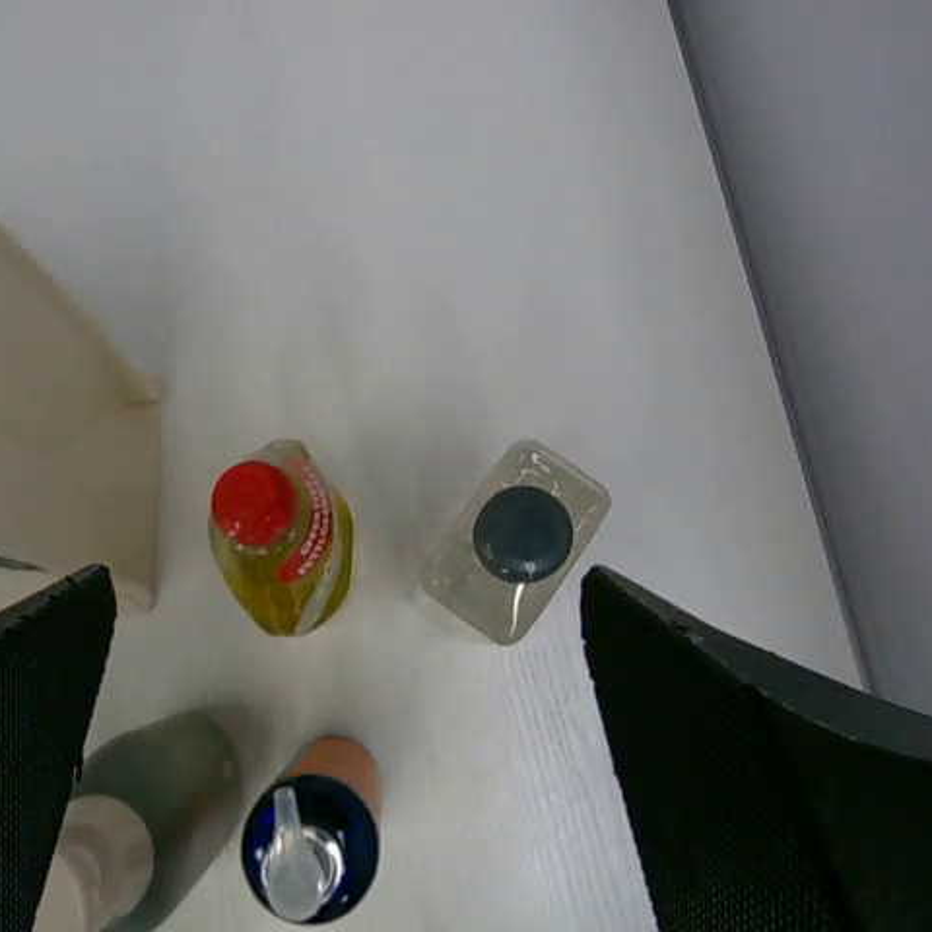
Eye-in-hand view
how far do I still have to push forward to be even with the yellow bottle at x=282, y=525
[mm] 77 millimeters
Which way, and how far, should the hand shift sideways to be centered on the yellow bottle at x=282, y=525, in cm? 2.4 centimeters left
